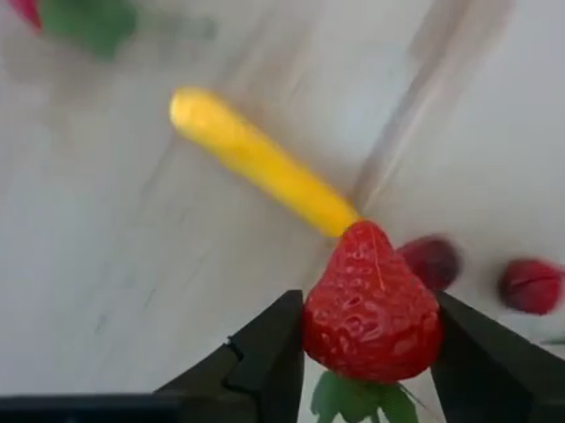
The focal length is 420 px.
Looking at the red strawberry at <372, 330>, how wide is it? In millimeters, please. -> 29 mm
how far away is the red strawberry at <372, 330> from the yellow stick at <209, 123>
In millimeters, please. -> 75 mm
